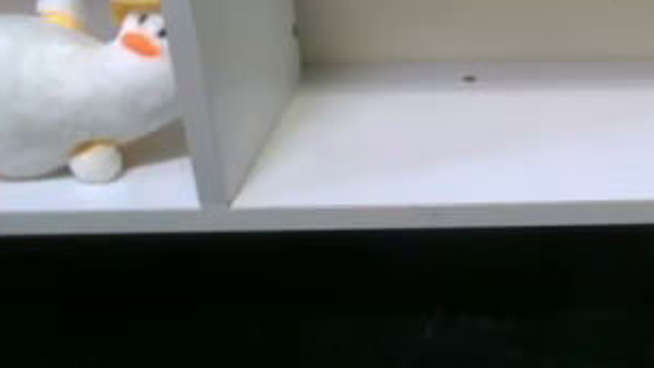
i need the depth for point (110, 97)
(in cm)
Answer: 34.6 centimeters
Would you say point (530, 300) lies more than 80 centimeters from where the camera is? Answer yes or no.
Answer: no
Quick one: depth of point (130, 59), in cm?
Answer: 34.6 centimeters
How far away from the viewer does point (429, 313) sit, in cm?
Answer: 38.1 centimeters
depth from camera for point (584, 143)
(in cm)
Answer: 35.3 centimeters
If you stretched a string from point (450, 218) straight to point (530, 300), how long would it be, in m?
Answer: 0.100 meters
